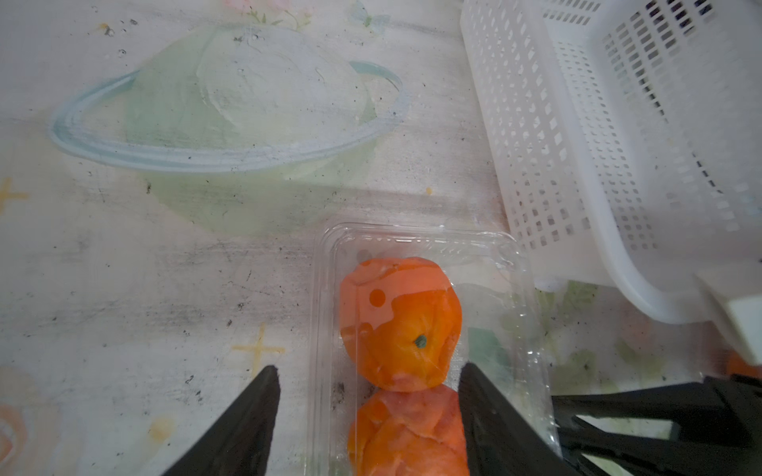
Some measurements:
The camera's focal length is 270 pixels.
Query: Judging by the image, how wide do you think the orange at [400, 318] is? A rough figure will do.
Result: roughly 0.07 metres
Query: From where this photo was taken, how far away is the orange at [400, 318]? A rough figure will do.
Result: roughly 0.14 metres
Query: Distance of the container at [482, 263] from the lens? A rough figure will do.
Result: roughly 0.23 metres
